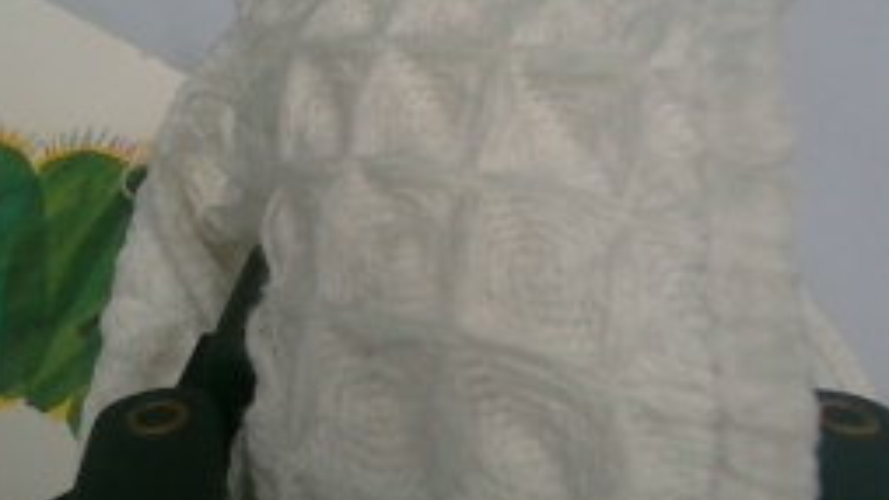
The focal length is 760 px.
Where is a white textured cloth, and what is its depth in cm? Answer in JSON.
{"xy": [481, 117], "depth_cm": 7.3}
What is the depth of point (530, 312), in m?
0.065
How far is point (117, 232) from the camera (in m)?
0.120
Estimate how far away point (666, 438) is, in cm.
6.2
